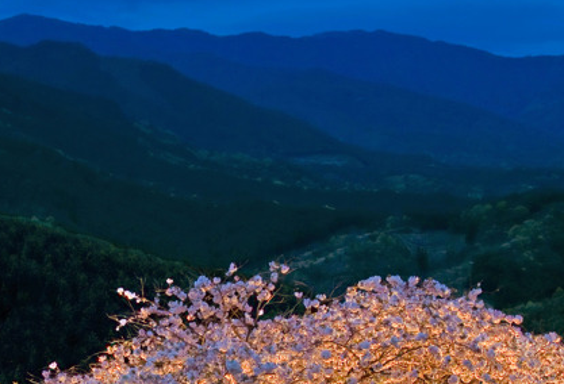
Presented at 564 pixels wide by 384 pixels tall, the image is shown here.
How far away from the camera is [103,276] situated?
215 feet

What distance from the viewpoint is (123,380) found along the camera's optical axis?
14822 millimetres

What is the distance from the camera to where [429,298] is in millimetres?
18420

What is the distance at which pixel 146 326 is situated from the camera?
2094 centimetres

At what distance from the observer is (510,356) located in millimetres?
16247

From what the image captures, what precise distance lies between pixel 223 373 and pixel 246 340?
258cm

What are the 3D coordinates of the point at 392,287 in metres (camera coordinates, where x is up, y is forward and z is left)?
(-1.78, 18.62, -2.03)

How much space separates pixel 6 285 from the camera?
61.0 meters

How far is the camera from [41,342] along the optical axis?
55.5 meters

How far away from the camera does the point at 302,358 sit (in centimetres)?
1513

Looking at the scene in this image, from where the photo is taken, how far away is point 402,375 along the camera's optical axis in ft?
50.7

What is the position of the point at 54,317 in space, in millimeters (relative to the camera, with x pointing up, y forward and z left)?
(-7500, 58638, 13635)

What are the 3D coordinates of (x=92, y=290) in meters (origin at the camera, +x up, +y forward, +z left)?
(-6.25, 62.67, 12.08)
